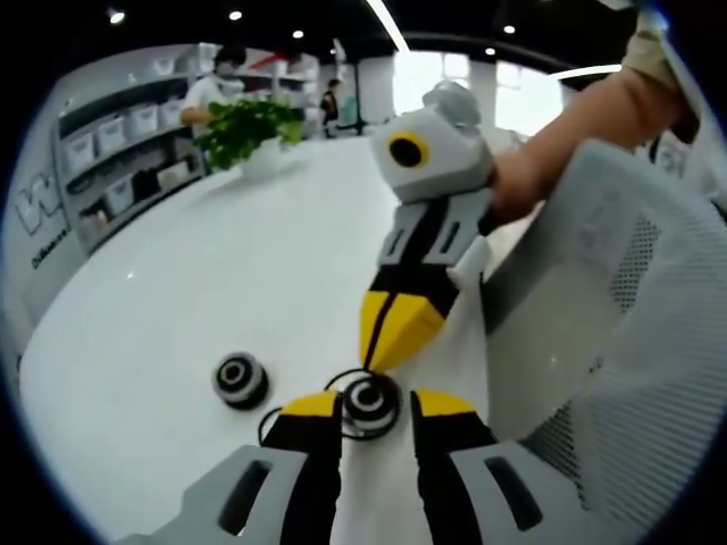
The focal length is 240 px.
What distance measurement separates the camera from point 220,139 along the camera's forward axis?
1.743 ft

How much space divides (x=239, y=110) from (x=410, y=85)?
475.0 centimetres

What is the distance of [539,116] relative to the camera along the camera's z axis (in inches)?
123.09

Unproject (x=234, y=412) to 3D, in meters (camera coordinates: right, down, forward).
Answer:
(-0.101, 0.099, 0.138)

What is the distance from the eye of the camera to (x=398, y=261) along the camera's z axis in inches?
6.14

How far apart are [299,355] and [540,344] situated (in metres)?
0.203

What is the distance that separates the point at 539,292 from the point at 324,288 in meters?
0.210

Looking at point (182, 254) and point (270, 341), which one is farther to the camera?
point (182, 254)

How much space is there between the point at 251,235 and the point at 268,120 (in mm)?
432

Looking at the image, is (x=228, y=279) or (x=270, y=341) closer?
(x=270, y=341)

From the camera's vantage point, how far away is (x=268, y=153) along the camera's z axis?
0.634 metres

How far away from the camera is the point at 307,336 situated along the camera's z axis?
7.75 inches

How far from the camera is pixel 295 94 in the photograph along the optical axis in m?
2.896

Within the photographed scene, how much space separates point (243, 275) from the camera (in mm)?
269

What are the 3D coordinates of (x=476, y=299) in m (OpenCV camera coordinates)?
(0.104, 0.020, 0.222)

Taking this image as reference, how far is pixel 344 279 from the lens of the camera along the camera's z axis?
254 millimetres

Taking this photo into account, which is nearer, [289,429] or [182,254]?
[289,429]

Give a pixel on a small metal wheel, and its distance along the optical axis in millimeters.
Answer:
(369, 400), 132 millimeters
